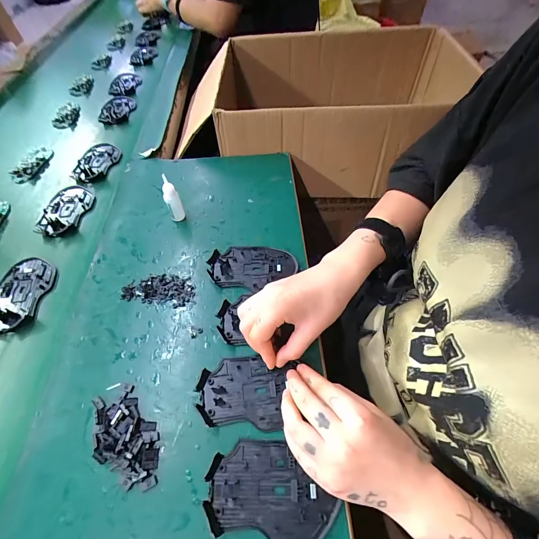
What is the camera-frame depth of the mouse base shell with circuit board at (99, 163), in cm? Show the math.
Edges: (113, 145), (77, 182)
Actual size parallel to the image plane ≈ 9.6 cm
Size in pixels = √((113 − 77)² + (182 − 145)²) = 52 px
Focal length ≈ 290 px
Distance from the camera = focal length × actual size ÷ size in pixels = 290 × 9.6 ÷ 52 = 53.5 cm
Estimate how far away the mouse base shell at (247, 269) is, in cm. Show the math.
Edges: (207, 270), (299, 270)
Actual size parallel to the image plane ≈ 12.5 cm
Size in pixels = 299 − 207 = 92 px
Distance from the camera = focal length × actual size ÷ size in pixels = 290 × 12.5 ÷ 92 = 39.4 cm
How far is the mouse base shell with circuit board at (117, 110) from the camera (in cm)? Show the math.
Edges: (100, 109), (136, 109)
Actual size parallel to the image plane ≈ 7.9 cm
Size in pixels = 136 − 100 = 36 px
Distance from the camera = focal length × actual size ÷ size in pixels = 290 × 7.9 ÷ 36 = 63.6 cm
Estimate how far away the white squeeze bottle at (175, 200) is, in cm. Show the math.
Edges: (161, 175), (183, 220)
Actual size parallel to the image plane ≈ 7.3 cm
Size in pixels = √((183 − 161)² + (220 − 175)²) = 50 px
Distance from the camera = focal length × actual size ÷ size in pixels = 290 × 7.3 ÷ 50 = 42.3 cm
